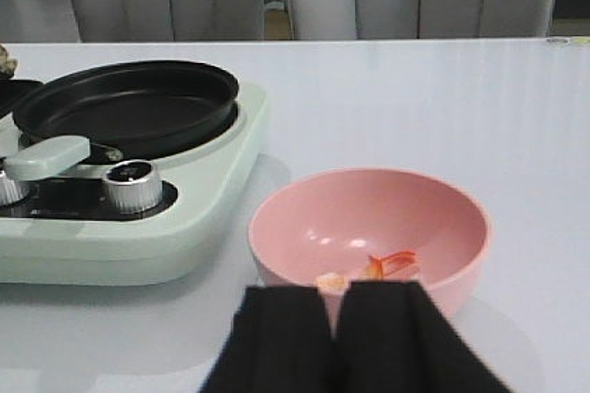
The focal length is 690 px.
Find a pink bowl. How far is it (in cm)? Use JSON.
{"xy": [323, 223], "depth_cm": 42.5}
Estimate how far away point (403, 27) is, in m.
1.333
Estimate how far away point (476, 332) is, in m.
0.380
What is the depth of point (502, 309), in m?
0.398
